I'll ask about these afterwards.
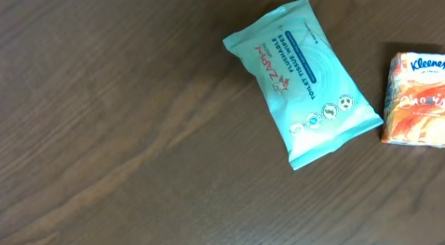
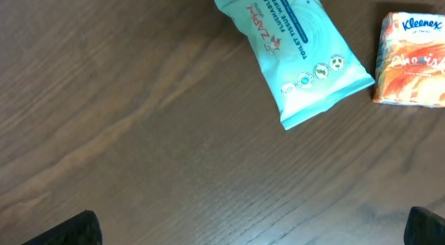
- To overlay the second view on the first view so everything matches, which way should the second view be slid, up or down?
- Down.
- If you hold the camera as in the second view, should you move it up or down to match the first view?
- Up.
